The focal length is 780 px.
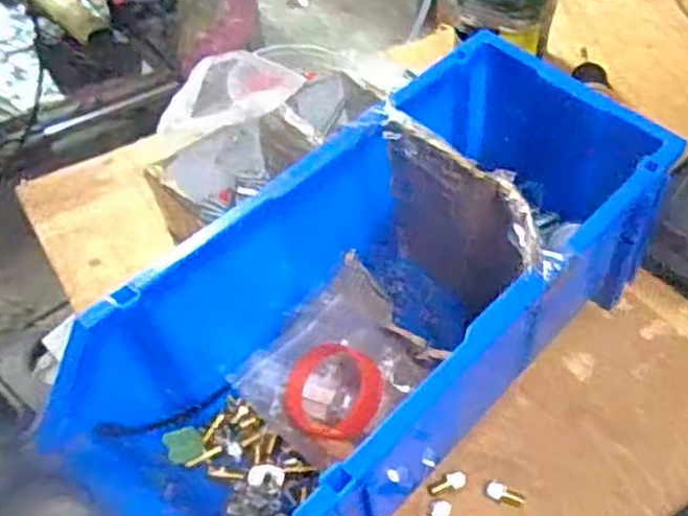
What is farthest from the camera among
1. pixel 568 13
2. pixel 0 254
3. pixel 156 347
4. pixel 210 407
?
pixel 0 254

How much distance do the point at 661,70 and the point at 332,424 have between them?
57.4cm

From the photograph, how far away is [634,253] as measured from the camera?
0.616m

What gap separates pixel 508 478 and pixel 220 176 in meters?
0.382

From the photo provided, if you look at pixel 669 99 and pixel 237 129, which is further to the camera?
pixel 669 99

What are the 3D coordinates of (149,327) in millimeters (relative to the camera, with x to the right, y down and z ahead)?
(-125, 47, 553)

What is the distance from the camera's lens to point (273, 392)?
0.622m

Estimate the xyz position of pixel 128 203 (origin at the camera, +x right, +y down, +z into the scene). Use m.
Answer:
(-0.197, -0.051, 0.795)

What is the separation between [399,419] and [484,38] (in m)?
0.339

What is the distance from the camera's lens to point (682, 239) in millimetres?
652

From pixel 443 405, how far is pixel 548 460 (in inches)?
3.77

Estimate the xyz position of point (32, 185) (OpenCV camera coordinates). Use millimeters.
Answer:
(-289, -68, 820)

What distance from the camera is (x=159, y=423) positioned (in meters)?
0.601

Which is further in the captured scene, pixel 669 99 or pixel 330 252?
pixel 669 99

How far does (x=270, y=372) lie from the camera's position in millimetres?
635

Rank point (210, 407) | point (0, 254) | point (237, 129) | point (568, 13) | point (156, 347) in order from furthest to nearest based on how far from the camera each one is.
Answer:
1. point (0, 254)
2. point (568, 13)
3. point (237, 129)
4. point (210, 407)
5. point (156, 347)

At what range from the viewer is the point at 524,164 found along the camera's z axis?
681 millimetres

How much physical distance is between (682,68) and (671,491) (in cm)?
51.9

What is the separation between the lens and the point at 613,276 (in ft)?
2.060

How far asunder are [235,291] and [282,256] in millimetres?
45

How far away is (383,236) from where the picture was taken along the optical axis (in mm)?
660

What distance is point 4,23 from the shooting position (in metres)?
1.942

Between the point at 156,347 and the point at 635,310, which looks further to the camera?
the point at 635,310
